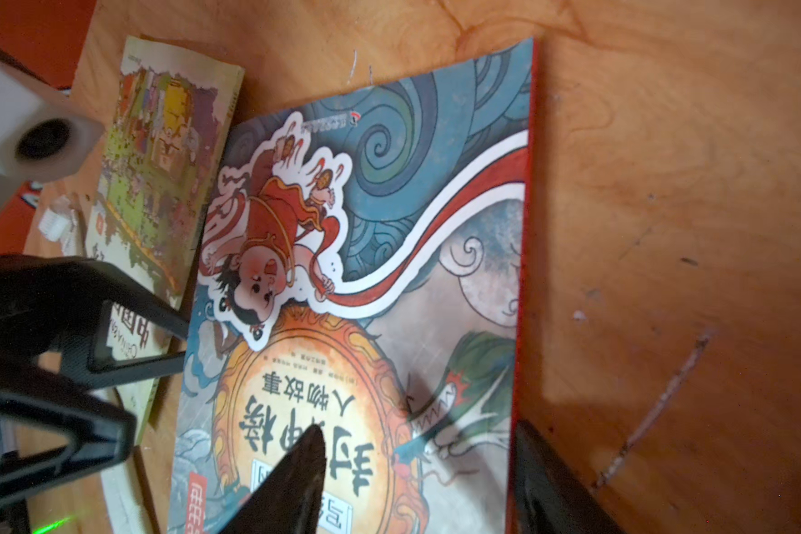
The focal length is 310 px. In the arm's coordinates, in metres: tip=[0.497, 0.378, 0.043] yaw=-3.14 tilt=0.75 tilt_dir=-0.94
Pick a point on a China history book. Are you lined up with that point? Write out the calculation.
China history book: at (357, 305)
Spot straight below the gripper: (431, 424)
Gap right in the image: about -0.033 m
Gap up in the image: about 0.037 m
Image right, in the arm's axes = (cos(yaw), sin(yaw)) = (cos(-3.14), sin(-3.14)) = (-1.000, -0.002)
Image up, in the arm's axes = (-sin(yaw), cos(yaw)) = (0.002, -1.000)
Move = gap right * image right + gap up * image up = -0.033 * (-1.000, -0.002) + 0.037 * (0.002, -1.000) = (0.033, -0.037) m
New position = tip + move = (0.497, 0.378) + (0.033, -0.037) = (0.530, 0.341) m
Distance to move = sqrt(0.033^2 + (-0.037)^2) = 0.050 m
Lined up (within 0.02 m)? 0.050 >= 0.02, so no
